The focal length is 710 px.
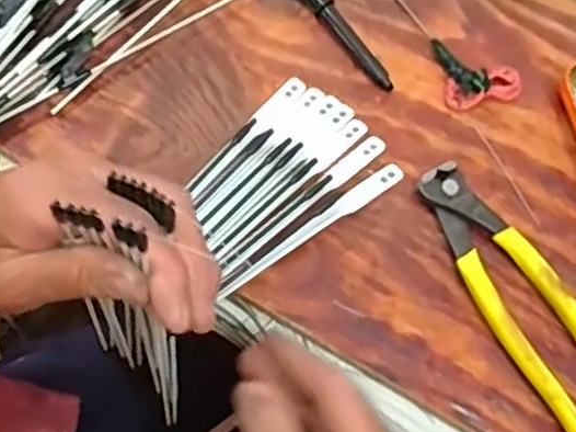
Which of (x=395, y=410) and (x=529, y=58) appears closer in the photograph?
(x=395, y=410)

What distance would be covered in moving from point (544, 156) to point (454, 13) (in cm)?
11.0

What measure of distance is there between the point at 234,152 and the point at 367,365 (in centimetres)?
13.9

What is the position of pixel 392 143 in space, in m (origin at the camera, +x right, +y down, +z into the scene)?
(0.062, -0.043, 0.428)

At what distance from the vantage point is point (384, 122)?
43.3cm

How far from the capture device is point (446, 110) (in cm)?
44.1

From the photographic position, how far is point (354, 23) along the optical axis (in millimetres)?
451

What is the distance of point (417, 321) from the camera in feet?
1.302

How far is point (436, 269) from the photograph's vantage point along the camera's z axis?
0.406 metres

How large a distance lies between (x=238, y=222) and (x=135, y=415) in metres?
0.215

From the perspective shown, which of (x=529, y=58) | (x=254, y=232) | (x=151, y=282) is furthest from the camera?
(x=529, y=58)

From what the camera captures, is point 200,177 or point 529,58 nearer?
point 200,177

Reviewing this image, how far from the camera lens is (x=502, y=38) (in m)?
0.464

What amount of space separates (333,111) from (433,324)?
0.137 m

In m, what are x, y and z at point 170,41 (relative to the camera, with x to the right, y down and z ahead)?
(-0.072, -0.106, 0.434)

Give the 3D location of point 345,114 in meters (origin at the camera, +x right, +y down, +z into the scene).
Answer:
(0.034, -0.061, 0.431)

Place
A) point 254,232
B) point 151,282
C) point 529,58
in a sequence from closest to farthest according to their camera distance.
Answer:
point 151,282 < point 254,232 < point 529,58

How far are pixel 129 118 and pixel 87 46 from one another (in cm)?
4.8

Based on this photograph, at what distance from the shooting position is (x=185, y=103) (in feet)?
1.394

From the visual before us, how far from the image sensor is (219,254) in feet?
1.248

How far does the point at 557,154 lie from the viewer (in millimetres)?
439

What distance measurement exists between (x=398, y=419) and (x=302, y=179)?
14.4 centimetres

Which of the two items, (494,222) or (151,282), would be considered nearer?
(151,282)
